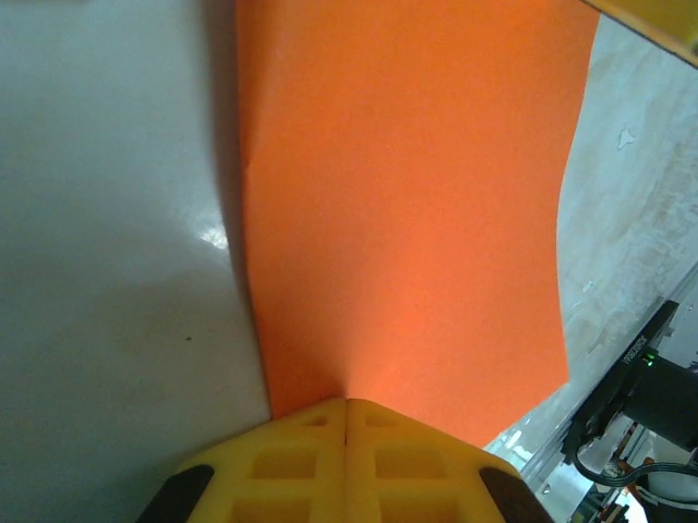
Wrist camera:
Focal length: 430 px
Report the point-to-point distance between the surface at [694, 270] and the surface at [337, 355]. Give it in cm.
About 54.7 cm, straight-line.

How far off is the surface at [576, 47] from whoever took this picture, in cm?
The camera is 9.5 cm from the surface at [576, 47].

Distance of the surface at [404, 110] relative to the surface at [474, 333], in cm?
7.4 cm

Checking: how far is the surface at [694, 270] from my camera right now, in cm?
I'd say 46.7 cm.

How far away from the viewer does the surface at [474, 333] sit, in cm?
Roughly 12.2 cm.

